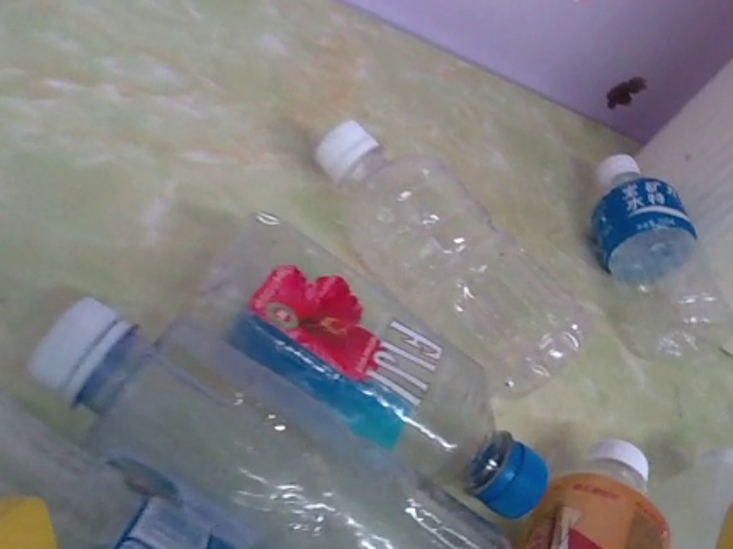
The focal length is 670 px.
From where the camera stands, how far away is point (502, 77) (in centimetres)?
63.2

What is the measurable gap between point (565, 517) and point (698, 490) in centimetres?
10.1

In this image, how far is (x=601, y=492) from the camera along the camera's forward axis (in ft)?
0.90

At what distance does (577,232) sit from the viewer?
0.50 m

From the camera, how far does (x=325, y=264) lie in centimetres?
27.0

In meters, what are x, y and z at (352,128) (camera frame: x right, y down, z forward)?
(-0.007, -0.075, 0.343)

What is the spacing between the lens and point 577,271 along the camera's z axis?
1.528 ft

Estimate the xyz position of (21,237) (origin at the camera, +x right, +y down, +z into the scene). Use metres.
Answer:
(-0.135, -0.015, 0.262)

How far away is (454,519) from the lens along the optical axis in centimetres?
22.7

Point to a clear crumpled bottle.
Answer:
(325,471)

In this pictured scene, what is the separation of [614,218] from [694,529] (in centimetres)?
22.7

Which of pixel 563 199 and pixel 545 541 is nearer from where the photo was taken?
pixel 545 541

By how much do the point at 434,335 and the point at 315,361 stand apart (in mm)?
56

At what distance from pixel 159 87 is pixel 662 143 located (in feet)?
1.29

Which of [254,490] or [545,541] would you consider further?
[545,541]

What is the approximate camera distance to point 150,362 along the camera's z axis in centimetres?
20.6

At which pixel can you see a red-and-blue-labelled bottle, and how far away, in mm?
[342,344], 251 mm

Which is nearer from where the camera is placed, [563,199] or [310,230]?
[310,230]

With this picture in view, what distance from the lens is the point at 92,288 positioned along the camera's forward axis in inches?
10.45
